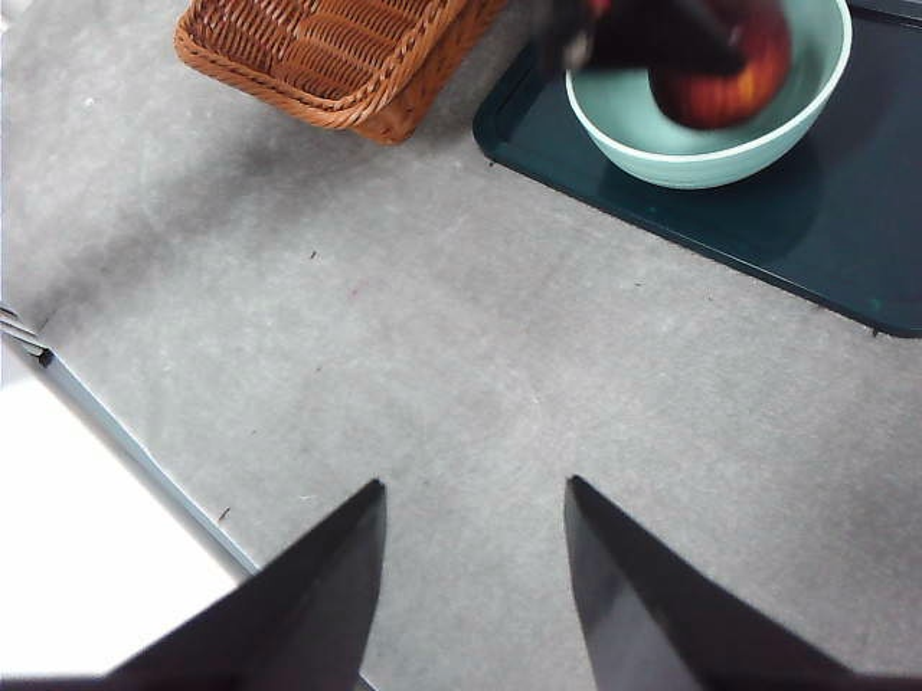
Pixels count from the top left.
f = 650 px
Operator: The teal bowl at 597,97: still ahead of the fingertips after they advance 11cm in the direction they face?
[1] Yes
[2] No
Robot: [1] Yes
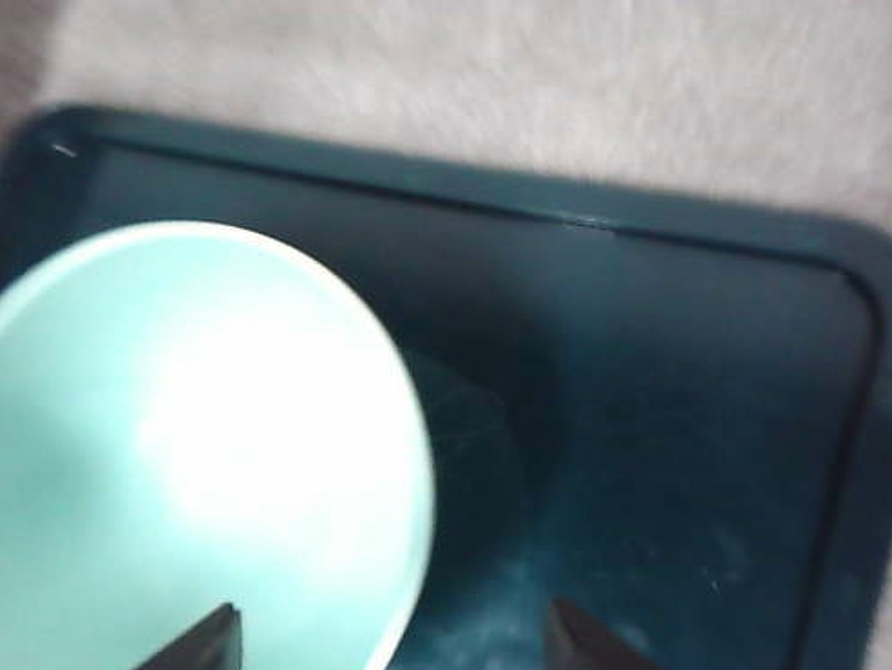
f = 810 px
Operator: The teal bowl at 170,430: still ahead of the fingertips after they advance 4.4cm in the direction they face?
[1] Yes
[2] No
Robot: [1] Yes
